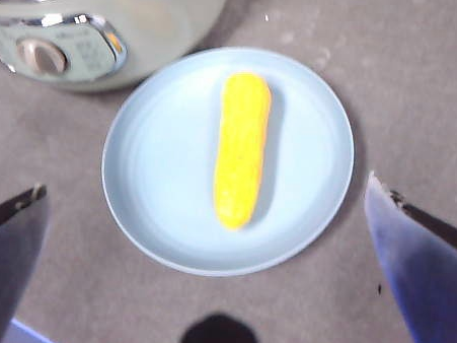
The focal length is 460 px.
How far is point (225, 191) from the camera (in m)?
0.33
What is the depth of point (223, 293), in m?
0.32
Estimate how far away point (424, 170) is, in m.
0.35
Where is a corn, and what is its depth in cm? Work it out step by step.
Position in the image: (241, 147)
Edge pixels: (234, 230), (248, 72)
Size in pixels = sqrt((248 - 234)^2 + (230 - 72)^2) = 159 px
Real size ≈ 12.8 cm
Depth = focal length * real size / size in pixels = 460 * 12.8 / 159 = 37.0 cm
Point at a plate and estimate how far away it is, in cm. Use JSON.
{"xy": [167, 170], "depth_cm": 38.0}
